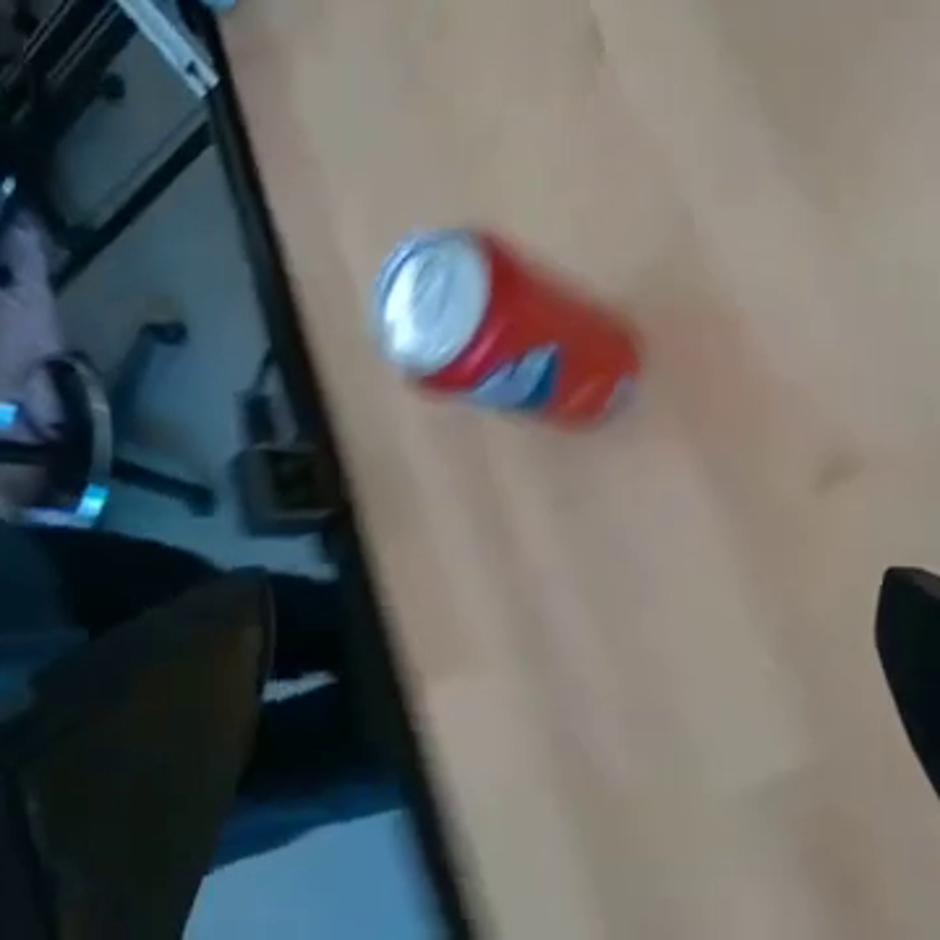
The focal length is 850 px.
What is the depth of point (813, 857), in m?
0.330
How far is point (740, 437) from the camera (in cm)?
36.3
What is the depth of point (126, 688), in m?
0.074
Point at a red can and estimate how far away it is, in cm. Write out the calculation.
Location: (492, 330)
Edges: (486, 402), (527, 262)
Apparent size = √((527 − 486)² + (402 − 262)²) = 146 px
Physical size ≈ 5.4 cm
Distance = focal length × physical size / apparent size = 850 × 5.4 / 146 = 31.4 cm
